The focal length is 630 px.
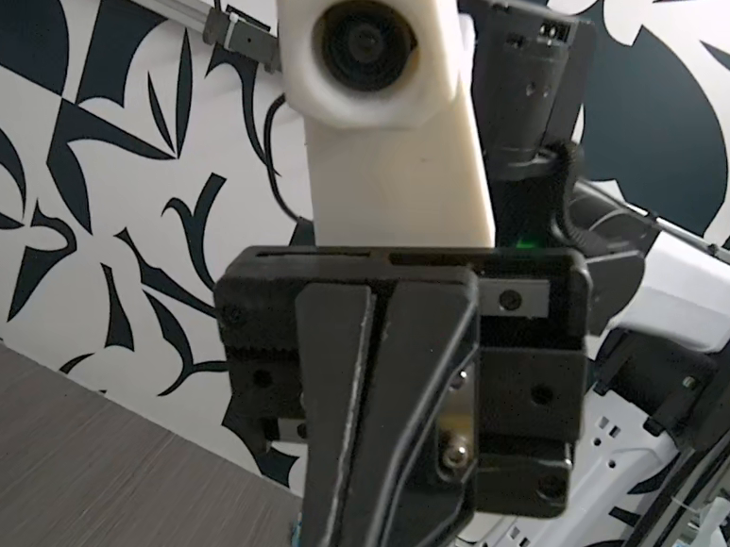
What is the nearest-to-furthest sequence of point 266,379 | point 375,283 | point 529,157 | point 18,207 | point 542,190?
1. point 375,283
2. point 266,379
3. point 529,157
4. point 542,190
5. point 18,207

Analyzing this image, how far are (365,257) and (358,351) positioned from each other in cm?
3.7

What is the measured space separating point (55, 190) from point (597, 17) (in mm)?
670

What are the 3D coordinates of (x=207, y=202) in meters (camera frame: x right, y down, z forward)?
(-0.196, -0.081, 0.787)

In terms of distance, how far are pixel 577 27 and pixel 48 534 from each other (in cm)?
58.1

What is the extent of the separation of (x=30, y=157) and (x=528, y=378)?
81.2 cm

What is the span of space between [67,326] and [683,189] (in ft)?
2.562

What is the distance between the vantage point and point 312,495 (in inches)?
4.70

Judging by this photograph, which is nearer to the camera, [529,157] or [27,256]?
[529,157]

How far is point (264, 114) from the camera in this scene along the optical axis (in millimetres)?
754

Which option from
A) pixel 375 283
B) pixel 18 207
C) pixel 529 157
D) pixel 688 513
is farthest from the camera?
pixel 18 207

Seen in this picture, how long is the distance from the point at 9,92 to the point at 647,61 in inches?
29.44

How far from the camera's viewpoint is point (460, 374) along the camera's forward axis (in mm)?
150

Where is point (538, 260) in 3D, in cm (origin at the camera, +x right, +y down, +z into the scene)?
(4.6, -0.3, 17.1)

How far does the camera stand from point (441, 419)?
0.160m

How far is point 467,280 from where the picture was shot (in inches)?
6.20

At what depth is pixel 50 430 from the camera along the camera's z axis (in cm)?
68.6

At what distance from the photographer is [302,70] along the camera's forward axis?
0.129 m

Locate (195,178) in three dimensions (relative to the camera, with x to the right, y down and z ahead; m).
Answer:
(-0.208, -0.108, 0.783)

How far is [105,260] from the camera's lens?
0.824 meters

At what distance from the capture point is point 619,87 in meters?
0.701

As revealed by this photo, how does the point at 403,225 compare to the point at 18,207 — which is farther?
the point at 18,207

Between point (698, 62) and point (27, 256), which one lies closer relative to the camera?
point (698, 62)
